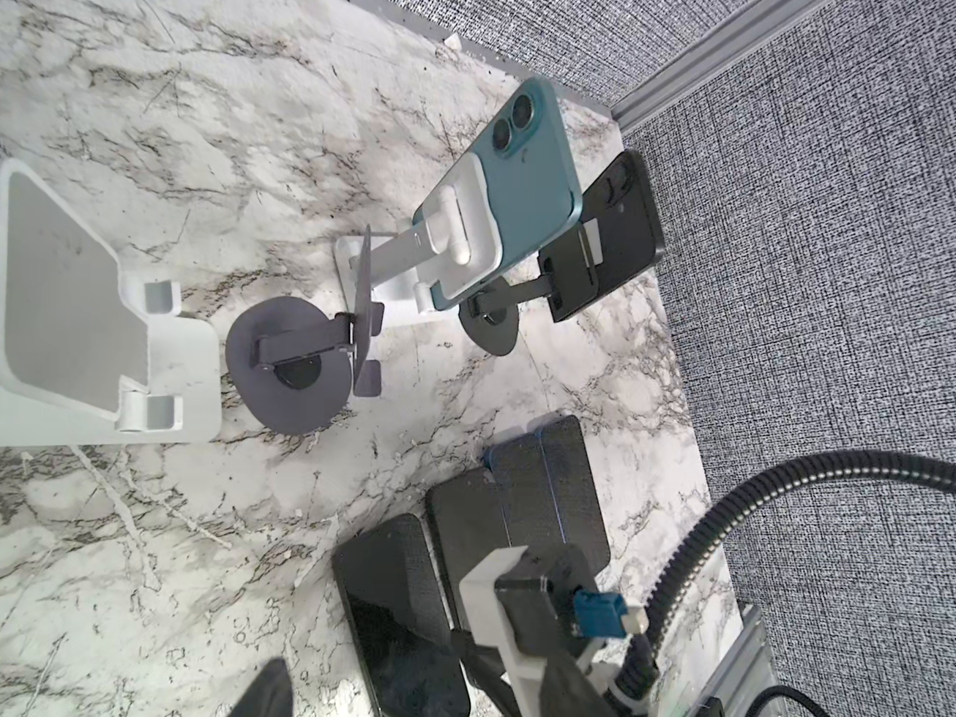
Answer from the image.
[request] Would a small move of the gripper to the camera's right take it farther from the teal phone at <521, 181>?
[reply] no
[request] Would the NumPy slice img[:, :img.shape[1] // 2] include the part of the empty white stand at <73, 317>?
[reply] yes
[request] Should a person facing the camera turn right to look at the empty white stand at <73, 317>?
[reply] yes
